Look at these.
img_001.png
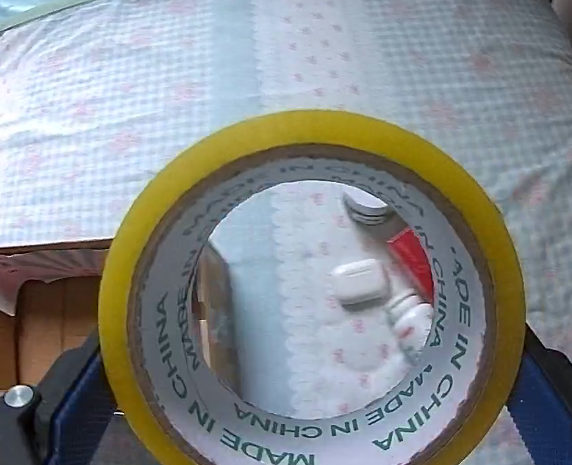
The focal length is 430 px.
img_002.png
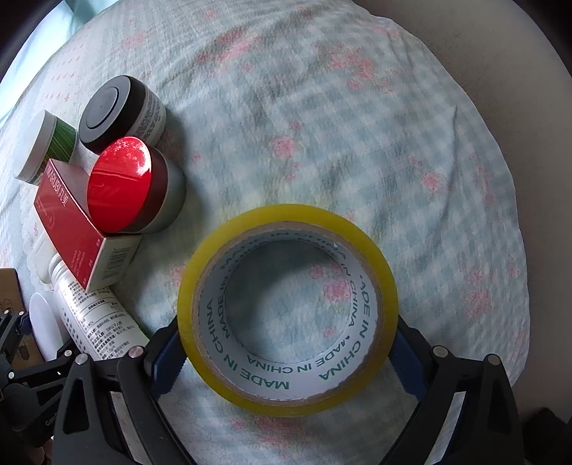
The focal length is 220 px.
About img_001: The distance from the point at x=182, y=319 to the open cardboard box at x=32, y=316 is 19 inches.
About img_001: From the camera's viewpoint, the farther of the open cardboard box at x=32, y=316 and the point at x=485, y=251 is the open cardboard box at x=32, y=316.
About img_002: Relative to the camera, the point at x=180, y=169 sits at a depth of 5 inches.
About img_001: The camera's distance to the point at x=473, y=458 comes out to 15 inches.
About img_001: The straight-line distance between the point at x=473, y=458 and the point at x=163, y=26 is 30 inches.
